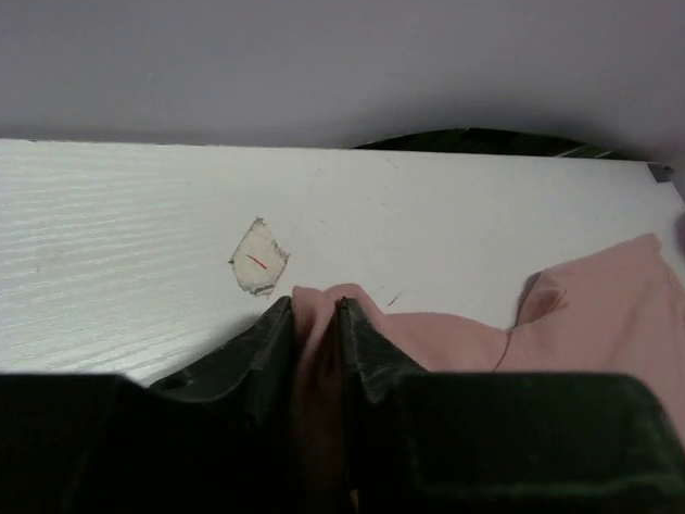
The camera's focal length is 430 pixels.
(1) Depth-wise, which is further back, pixel [373, 287] or pixel [114, 196]?
Solution: Pixel [373, 287].
(2) What's the z-distance of pixel [37, 253] from the camera?
Solution: 11.9 cm.
(3) How far away does pixel [291, 203] sit from the point where this was shot?
Solution: 18.7 cm.
(4) Taking depth into account, what's the distance between pixel [85, 217] and pixel [114, 196]?
Solution: 1.3 cm.
(5) What distance is pixel [610, 309] from the camera at?
Solution: 34.1 cm.
